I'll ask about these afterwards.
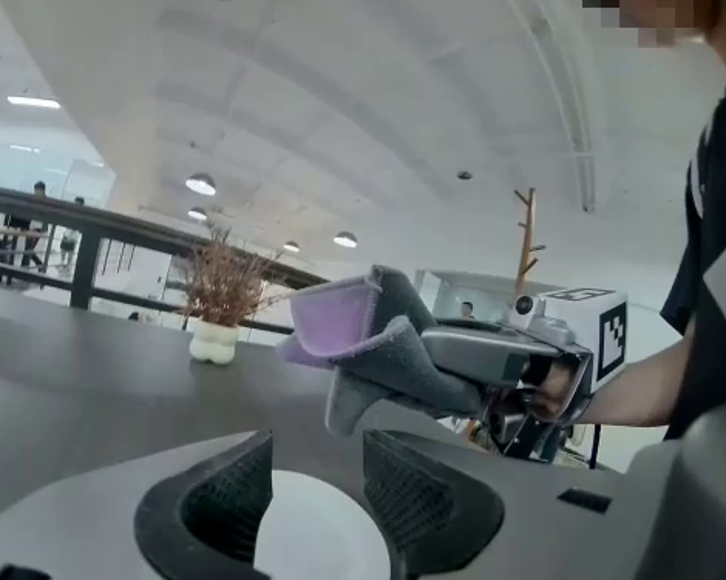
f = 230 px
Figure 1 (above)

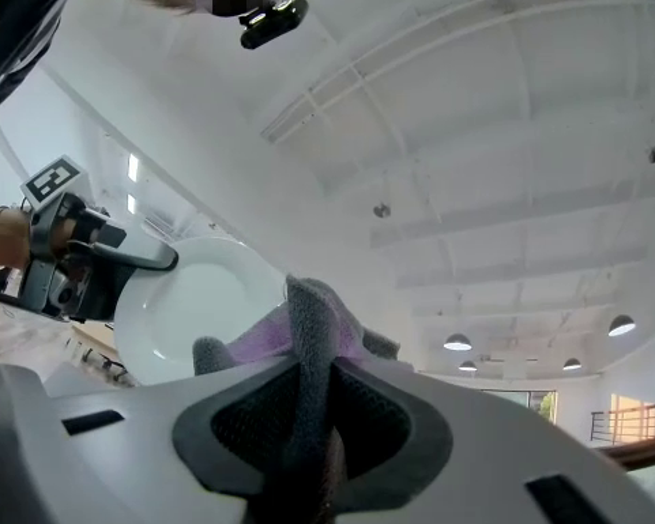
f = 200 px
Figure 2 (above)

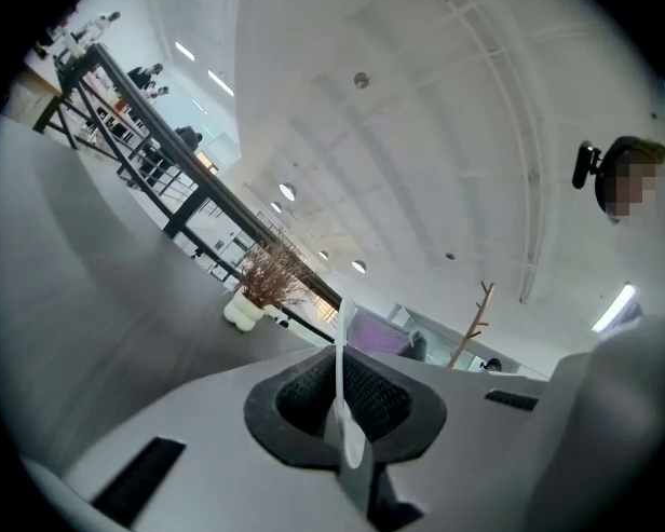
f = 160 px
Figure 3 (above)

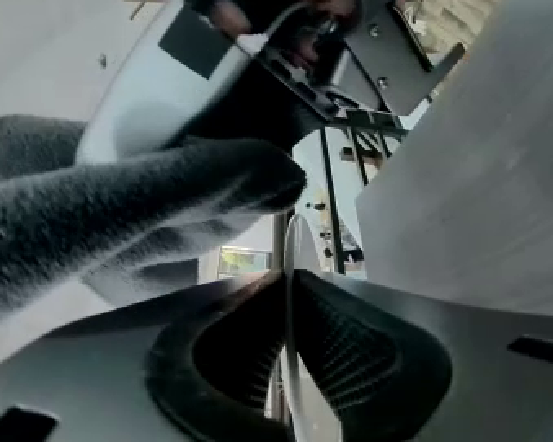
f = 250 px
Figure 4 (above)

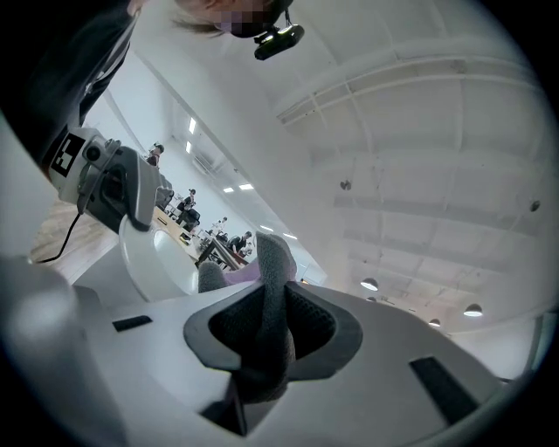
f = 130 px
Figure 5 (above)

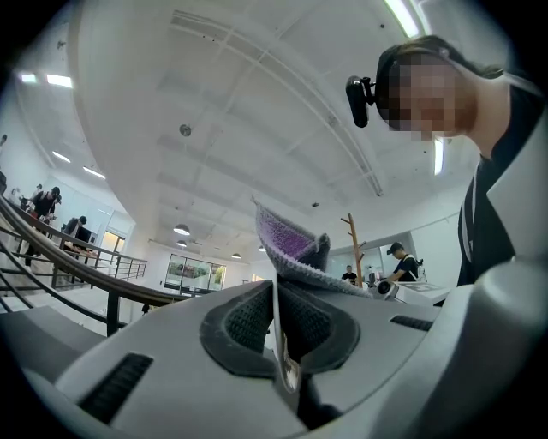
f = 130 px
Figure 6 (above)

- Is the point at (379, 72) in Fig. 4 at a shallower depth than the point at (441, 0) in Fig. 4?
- yes
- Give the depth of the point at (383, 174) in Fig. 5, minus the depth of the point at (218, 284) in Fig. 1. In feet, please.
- 5.6 feet
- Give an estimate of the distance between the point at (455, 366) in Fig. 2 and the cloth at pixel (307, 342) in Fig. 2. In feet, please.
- 24.4 feet
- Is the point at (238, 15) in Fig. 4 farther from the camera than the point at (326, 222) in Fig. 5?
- no
